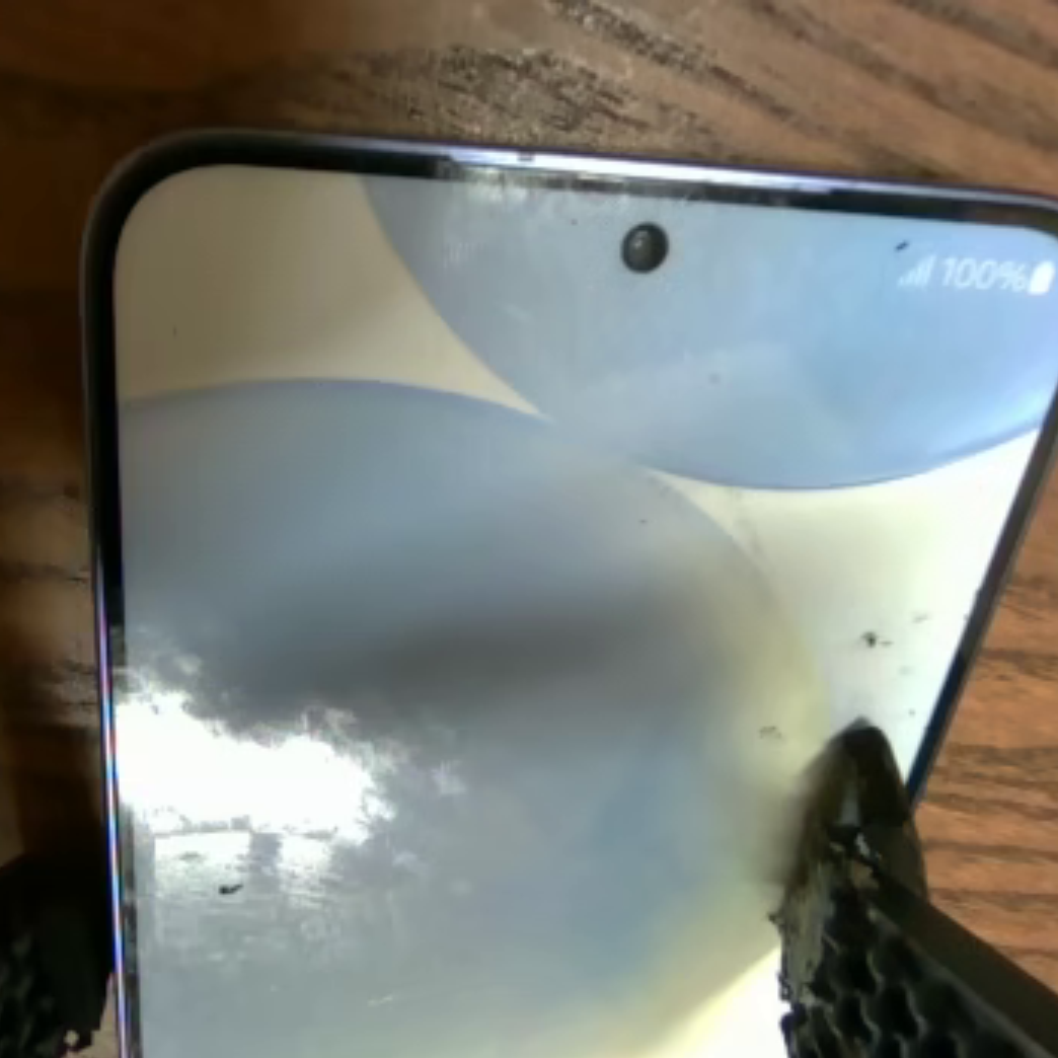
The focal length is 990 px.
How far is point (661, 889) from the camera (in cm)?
10.1
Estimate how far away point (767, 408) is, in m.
0.080
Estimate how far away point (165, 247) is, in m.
0.070
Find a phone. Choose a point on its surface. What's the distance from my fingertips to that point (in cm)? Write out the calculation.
Where the fingertips would meet: at (386, 899), depth ~ 9.5 cm
Phone: at (579, 427), depth ~ 7.8 cm
Ahead = object depth - fingertip depth = 7.8 - 9.5 = -1.7 cm
Right of the fingertips ~ 1.5 cm
Down from the fingertips ~ -4.3 cm
Distance = sqrt(ahead**2 + right**2 + down**2) = sqrt((-1.7)**2 + 1.5**2 + (-4.3)**2) = 4.9 cm
